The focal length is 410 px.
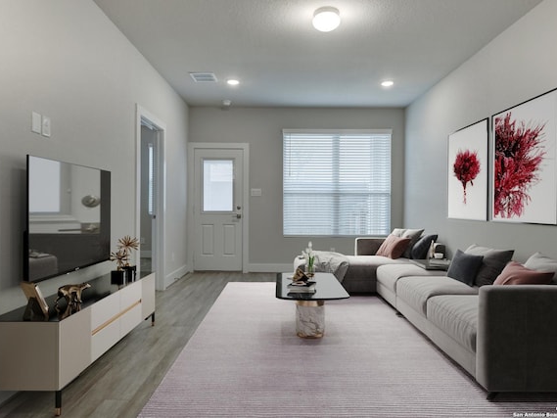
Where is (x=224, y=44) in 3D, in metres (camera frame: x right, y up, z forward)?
(-0.55, 1.69, 4.27)

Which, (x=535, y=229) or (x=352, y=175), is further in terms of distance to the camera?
(x=352, y=175)

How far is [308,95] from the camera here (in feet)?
20.3

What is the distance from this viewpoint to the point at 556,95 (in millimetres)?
3150

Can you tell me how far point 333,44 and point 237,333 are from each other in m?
2.99

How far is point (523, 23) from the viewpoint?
3.55 meters

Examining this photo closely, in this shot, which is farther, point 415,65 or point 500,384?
point 415,65

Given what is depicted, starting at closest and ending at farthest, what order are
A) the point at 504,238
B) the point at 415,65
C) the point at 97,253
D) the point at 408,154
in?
the point at 97,253 → the point at 504,238 → the point at 415,65 → the point at 408,154

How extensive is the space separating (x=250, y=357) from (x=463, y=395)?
4.60ft

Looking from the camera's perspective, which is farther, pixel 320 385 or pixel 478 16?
pixel 478 16

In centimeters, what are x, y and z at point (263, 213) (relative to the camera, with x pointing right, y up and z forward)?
(-25, -8, 699)

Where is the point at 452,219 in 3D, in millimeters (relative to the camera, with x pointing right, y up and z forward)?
(2118, -131, 5004)

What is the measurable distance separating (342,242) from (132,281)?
4.22m

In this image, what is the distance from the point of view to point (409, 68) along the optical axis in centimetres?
496

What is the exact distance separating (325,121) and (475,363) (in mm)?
5112

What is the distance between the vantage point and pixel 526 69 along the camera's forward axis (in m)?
3.53

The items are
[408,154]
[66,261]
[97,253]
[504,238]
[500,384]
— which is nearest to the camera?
[500,384]

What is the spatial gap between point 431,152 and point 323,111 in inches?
80.3

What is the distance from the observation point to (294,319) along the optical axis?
3981mm

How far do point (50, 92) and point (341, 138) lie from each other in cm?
497

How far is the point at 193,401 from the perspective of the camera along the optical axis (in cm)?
231

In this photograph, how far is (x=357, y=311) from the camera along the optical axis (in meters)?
4.31

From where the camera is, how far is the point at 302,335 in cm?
342
